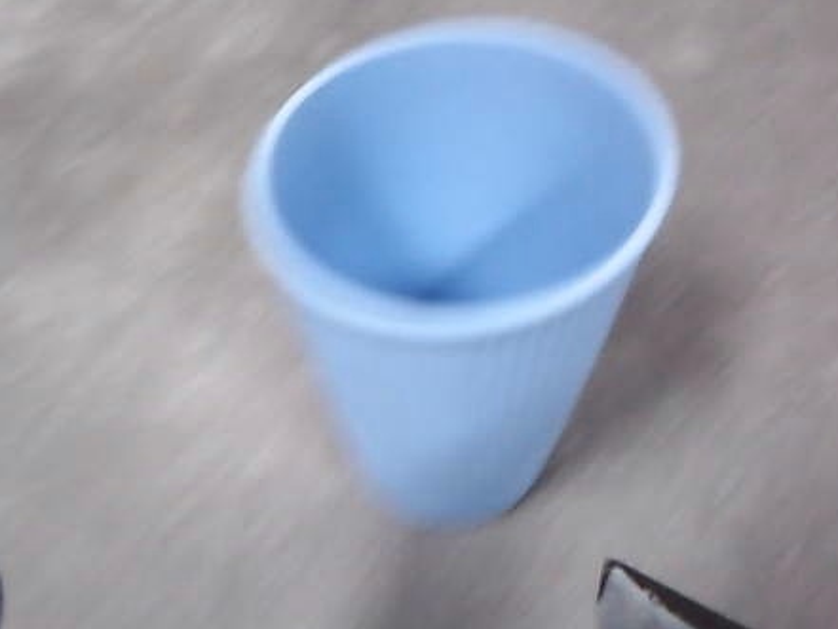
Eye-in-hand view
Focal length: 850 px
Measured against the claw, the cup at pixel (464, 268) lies right.
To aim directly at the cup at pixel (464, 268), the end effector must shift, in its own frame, up.
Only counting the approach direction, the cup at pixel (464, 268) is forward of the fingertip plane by 10.7 cm.
